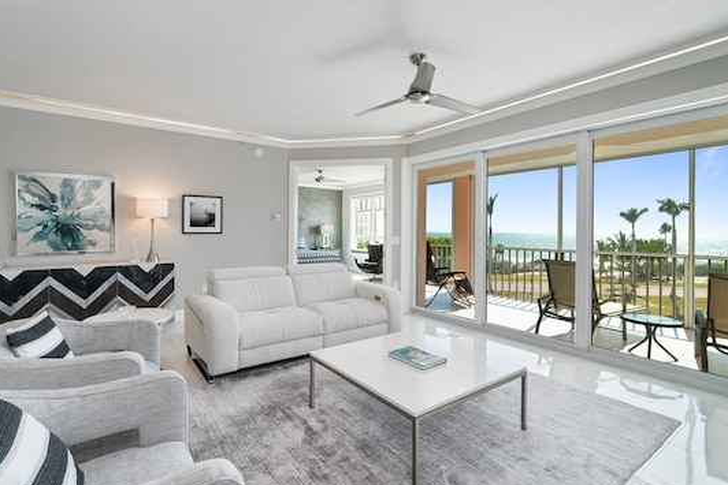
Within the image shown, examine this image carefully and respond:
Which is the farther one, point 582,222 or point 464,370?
point 582,222

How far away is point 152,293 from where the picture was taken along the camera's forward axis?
13.3 feet

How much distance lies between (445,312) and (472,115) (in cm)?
256

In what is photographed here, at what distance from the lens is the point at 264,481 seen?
1.75 meters

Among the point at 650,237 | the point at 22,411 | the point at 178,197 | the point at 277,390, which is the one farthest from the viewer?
the point at 178,197

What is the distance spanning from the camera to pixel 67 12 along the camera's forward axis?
7.10 feet

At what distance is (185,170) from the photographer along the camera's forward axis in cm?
459

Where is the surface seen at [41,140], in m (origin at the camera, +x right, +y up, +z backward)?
(-3.46, 1.10, -3.69)

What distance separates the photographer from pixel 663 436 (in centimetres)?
223

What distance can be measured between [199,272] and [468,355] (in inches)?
147

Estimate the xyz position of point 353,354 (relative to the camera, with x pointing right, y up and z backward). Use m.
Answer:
(-0.08, -0.76, -2.46)

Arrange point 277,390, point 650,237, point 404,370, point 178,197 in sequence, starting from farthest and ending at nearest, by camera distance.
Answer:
point 178,197, point 650,237, point 277,390, point 404,370

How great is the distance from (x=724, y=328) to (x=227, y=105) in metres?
4.84

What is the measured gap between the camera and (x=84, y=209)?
3.91 meters

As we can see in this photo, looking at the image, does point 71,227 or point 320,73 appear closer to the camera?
point 320,73

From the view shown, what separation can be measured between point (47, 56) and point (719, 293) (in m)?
5.58

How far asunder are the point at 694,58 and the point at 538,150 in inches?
54.3

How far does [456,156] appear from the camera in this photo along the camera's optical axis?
4.76 m

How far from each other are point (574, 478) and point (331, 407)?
1.39 meters

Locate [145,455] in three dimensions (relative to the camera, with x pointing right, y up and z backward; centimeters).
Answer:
(-79, -77, -129)

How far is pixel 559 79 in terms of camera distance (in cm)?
336

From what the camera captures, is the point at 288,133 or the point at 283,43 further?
the point at 288,133

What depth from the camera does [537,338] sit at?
13.0ft
